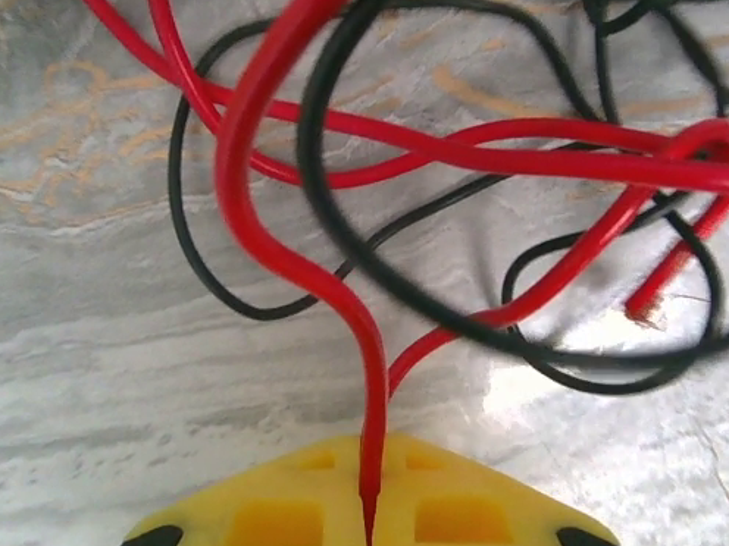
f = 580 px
[request] I want to know how far the spot at (668, 537) is from the camera. Give it in inches. Use a full sentence.
[reply] The depth at the spot at (668, 537) is 4.2 inches.
[request] Report the depth value at the spot at (569, 229). Give it in inches. Use a full sentence.
[reply] The depth at the spot at (569, 229) is 3.7 inches.
[request] What is the Euclidean distance between the spot at (62, 50) and the spot at (725, 486) in inches? Use a full sentence.
[reply] The spot at (62, 50) and the spot at (725, 486) are 5.2 inches apart.
[request] Who is nearer to the camera, the spot at (725, 486) or the spot at (440, 460)? Use a full sentence.
[reply] In this photo, of the spot at (725, 486) and the spot at (440, 460), the one closer to the camera is the spot at (440, 460).
[request] Depth reading at the spot at (657, 109) in inches? Use a full sentence.
[reply] The depth of the spot at (657, 109) is 3.6 inches.
